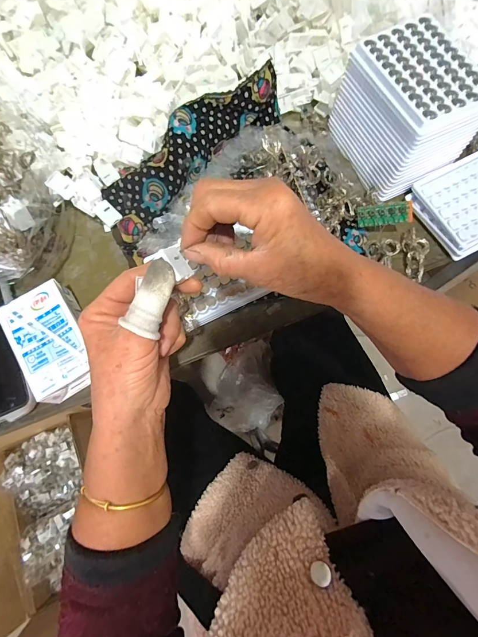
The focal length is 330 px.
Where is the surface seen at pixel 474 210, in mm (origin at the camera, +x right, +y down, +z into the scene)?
(261, -120, 367)

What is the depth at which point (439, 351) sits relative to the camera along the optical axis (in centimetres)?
25.2

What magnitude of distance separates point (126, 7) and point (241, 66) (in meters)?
0.18

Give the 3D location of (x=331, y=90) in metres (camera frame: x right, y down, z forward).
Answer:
(0.115, -0.282, 0.411)

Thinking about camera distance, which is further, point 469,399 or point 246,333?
point 246,333

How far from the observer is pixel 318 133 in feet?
1.40

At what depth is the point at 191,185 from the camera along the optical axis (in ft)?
1.31

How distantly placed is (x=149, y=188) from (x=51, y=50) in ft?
0.93

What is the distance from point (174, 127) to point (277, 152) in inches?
4.63

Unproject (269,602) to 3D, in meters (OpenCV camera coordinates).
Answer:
(0.022, 0.203, 0.235)

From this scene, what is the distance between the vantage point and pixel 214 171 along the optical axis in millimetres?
401

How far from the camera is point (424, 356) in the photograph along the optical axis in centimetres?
25.6

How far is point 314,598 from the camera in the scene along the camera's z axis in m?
0.24

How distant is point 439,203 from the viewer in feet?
1.23

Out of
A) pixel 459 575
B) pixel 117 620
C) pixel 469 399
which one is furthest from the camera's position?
pixel 469 399

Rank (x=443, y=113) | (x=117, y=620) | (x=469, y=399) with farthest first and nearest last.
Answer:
(x=443, y=113) > (x=469, y=399) > (x=117, y=620)

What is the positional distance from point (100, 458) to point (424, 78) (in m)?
0.44

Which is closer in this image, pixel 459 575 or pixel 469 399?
pixel 459 575

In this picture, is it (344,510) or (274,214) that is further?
(344,510)

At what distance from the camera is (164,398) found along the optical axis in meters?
0.26

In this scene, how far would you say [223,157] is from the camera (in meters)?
0.41

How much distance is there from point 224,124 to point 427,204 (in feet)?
0.82

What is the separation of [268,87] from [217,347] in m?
0.30
